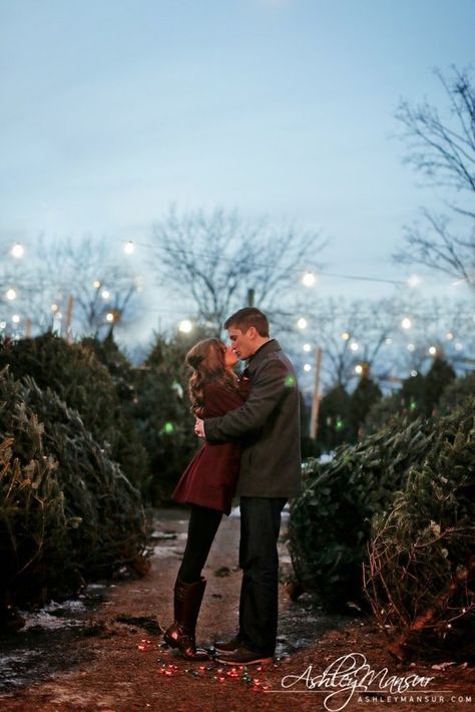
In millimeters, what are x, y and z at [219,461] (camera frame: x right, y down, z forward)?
(-103, 622, 4836)

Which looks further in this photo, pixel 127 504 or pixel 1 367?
pixel 1 367

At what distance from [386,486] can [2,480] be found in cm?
280

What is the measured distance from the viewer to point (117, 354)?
15.6 meters

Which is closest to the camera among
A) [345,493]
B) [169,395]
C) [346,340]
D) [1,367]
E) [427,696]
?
[427,696]

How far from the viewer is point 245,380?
16.7 ft

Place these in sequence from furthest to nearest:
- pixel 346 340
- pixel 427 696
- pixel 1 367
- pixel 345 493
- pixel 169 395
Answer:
pixel 346 340
pixel 169 395
pixel 1 367
pixel 345 493
pixel 427 696

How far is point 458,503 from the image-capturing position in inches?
178

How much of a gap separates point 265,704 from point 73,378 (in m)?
6.32

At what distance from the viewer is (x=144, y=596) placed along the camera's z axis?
6.62m

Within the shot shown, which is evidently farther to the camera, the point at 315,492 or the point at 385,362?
the point at 385,362

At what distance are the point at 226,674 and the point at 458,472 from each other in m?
1.72

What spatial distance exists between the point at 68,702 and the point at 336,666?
62.5 inches

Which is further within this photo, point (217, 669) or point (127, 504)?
point (127, 504)

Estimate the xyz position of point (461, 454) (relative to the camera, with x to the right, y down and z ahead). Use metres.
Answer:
(1.29, 0.57, 4.73)

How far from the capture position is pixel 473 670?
439cm

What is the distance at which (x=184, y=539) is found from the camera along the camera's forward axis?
1031 cm

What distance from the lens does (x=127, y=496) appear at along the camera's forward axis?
736cm

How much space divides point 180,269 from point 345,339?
25.8 metres

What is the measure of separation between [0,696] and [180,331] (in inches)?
612

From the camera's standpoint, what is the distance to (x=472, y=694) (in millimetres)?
4105

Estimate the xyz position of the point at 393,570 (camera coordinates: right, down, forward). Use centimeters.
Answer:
(87, 120, 461)

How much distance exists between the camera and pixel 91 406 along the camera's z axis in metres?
9.73
